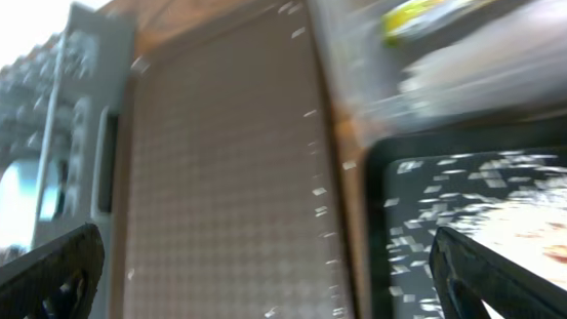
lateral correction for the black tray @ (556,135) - Right.
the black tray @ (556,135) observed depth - 8.4 inches.
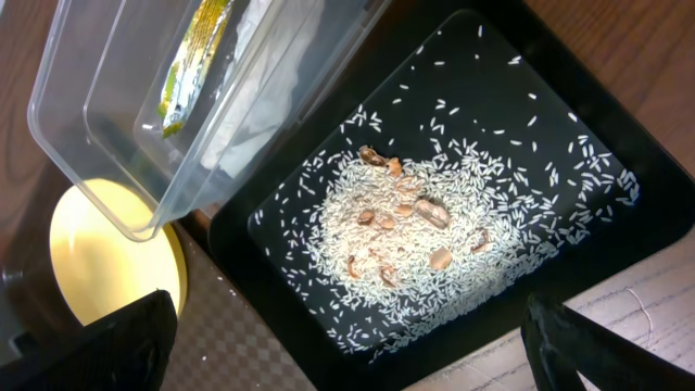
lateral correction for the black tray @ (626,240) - Right.
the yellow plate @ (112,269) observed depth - 14.9 inches.
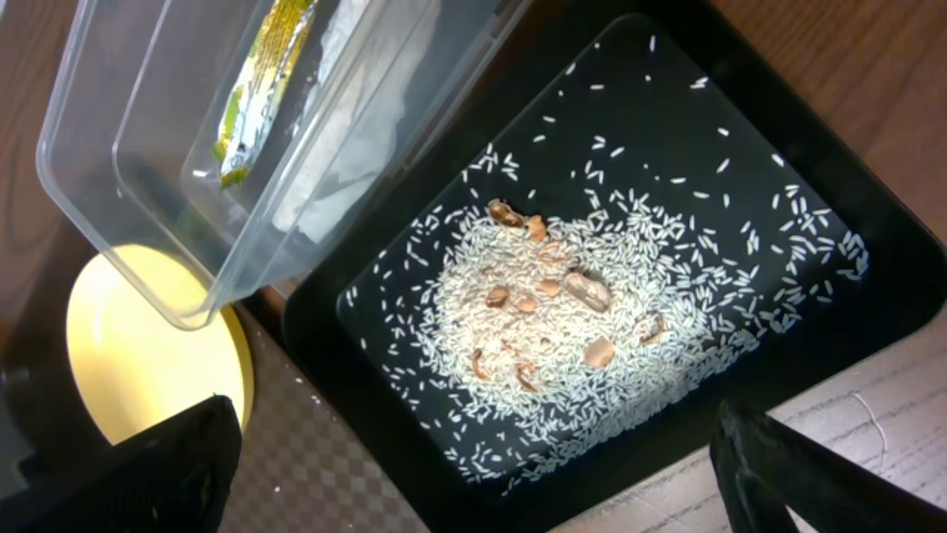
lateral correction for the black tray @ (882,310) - Right.
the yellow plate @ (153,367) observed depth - 14.9 inches.
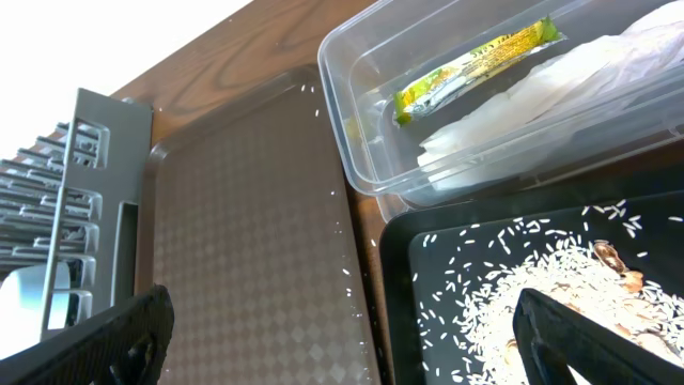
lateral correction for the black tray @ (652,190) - Right.
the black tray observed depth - 8.6 inches.
